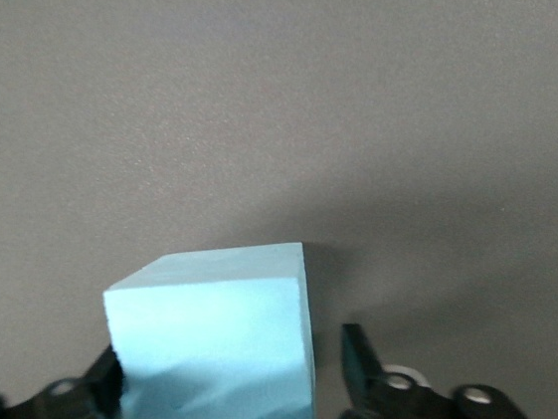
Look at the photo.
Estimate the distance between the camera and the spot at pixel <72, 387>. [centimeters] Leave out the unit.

10.9

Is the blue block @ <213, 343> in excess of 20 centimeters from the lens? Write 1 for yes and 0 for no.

0

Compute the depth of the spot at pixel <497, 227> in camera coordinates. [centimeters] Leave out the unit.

16.6

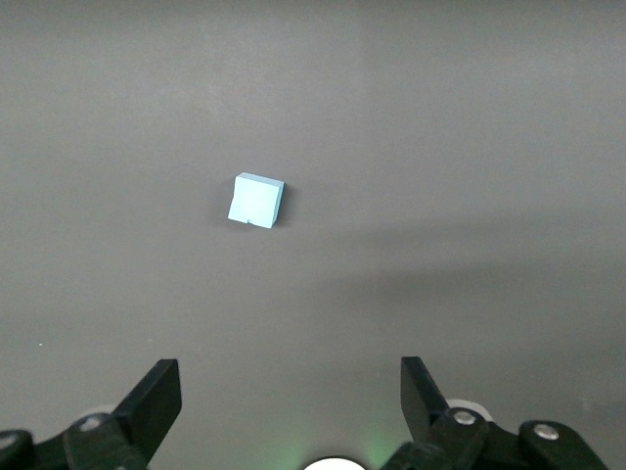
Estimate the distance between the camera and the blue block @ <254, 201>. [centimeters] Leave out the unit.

51.9

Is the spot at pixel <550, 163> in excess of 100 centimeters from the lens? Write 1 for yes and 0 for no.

0

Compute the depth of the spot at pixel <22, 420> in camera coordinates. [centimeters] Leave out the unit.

67.5

